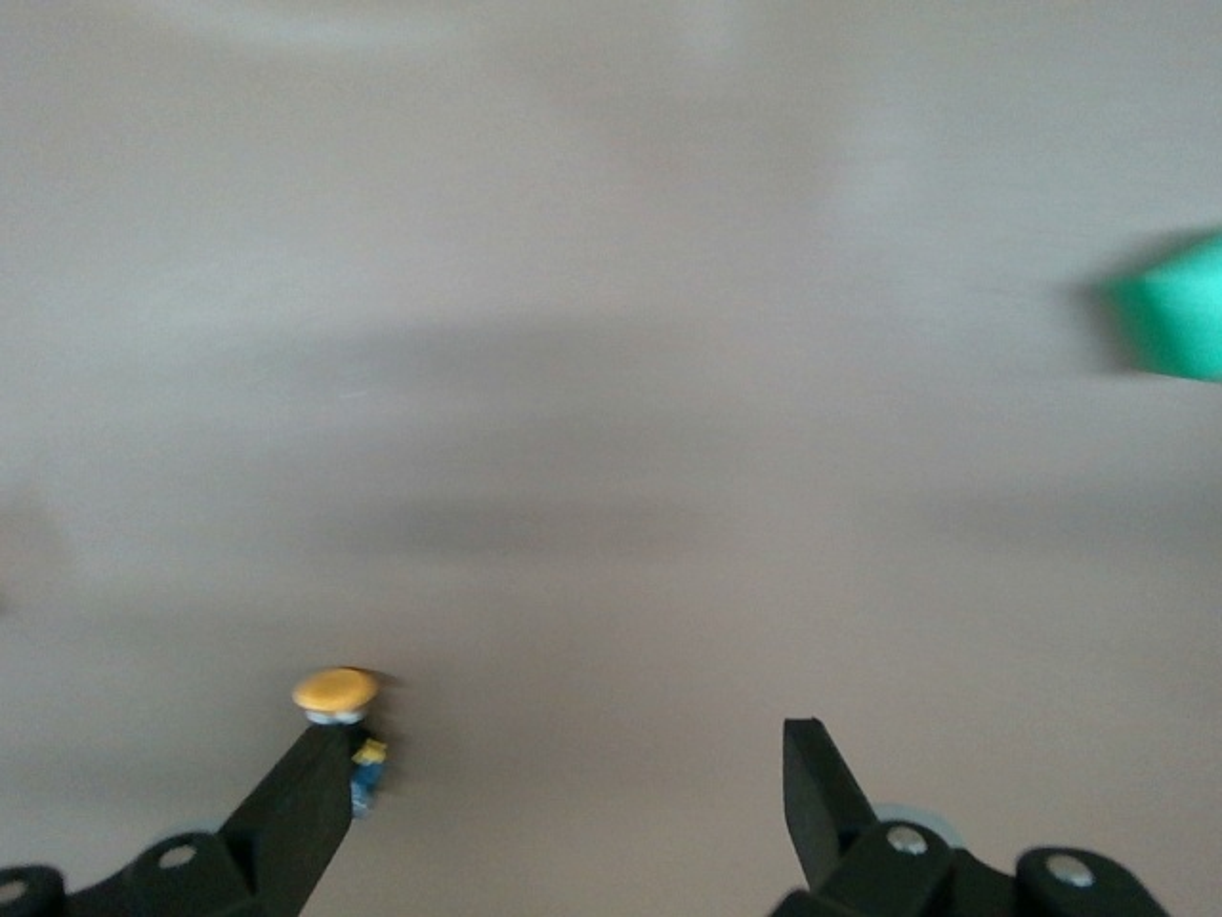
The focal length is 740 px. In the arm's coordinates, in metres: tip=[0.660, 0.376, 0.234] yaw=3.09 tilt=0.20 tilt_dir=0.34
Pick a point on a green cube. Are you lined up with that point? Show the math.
Green cube: pixel (1169, 304)
Spot straight below the gripper: (675, 485)
Error right in the image ≈ 0.202 m
Error up in the image ≈ 0.094 m
Image right, in the arm's axes = (cos(yaw), sin(yaw)) = (cos(3.09), sin(3.09)) = (-0.999, 0.052)
Image up, in the arm's axes = (-sin(yaw), cos(yaw)) = (-0.052, -0.999)
Move = error right × image right + error up × image up = 0.202 × (-0.999, 0.052) + 0.094 × (-0.052, -0.999) = (-0.207, -0.083) m
New position = tip + move = (0.660, 0.376) + (-0.207, -0.083) = (0.453, 0.293) m
Distance to move = √((-0.207)² + (-0.083)²) = 0.223 m
Lined up (within 0.02 m)? 0.223 ≥ 0.02, so no
